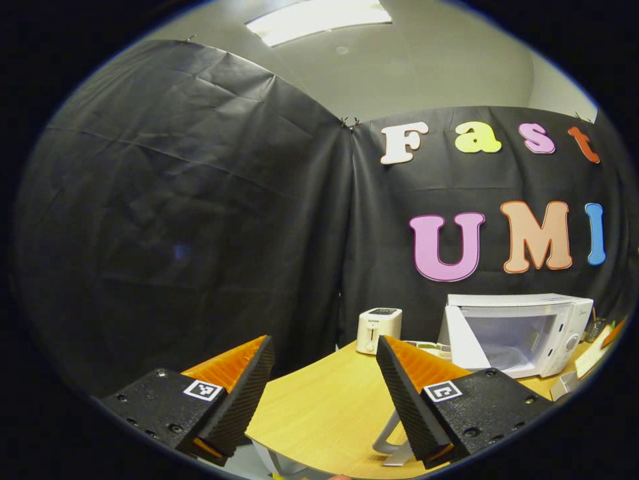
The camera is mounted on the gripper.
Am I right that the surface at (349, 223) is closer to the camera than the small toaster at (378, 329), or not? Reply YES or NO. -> NO
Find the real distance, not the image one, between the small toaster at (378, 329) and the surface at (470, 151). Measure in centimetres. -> Around 92.6 centimetres
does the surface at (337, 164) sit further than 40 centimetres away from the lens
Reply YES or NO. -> YES
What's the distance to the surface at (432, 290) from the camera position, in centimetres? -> Around 71.6 centimetres
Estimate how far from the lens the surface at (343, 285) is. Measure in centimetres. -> Around 92.6 centimetres
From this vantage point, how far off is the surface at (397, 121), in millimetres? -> Around 1023 millimetres
